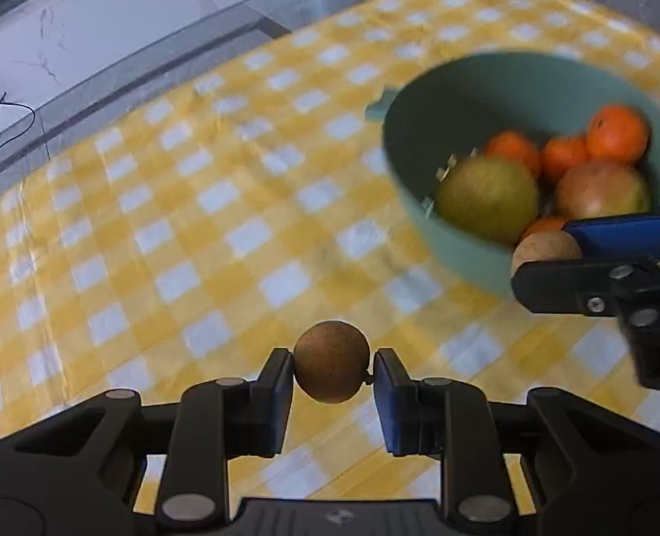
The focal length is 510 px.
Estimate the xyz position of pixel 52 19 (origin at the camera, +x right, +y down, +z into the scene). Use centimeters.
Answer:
(-88.3, -76.9, 127.5)

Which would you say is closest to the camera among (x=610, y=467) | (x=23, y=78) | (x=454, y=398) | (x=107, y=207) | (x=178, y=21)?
(x=610, y=467)

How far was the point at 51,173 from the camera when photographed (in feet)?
1.56

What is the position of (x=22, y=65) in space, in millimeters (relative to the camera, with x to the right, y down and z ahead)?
(-995, -635, 1308)

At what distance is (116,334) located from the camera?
13.45 inches

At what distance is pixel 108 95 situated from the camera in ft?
4.51

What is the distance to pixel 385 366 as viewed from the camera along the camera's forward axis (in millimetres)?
128

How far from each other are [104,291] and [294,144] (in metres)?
0.20

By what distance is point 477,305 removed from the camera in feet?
1.01

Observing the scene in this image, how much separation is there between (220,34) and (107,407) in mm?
1622

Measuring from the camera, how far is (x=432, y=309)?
31.3cm

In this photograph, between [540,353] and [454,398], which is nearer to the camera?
[454,398]

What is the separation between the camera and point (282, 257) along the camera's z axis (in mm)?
357

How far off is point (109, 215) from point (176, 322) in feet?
0.48

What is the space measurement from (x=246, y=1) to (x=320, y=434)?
67.77 inches

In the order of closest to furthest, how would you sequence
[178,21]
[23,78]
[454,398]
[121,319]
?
[454,398]
[121,319]
[23,78]
[178,21]

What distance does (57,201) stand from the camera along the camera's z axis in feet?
1.46

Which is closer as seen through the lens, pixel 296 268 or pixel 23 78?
pixel 296 268

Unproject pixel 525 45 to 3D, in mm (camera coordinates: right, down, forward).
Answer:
(210, -236, 473)

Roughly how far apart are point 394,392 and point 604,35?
55.5cm

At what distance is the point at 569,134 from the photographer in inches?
13.88

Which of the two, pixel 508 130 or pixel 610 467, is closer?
pixel 610 467

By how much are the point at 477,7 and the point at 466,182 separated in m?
0.38
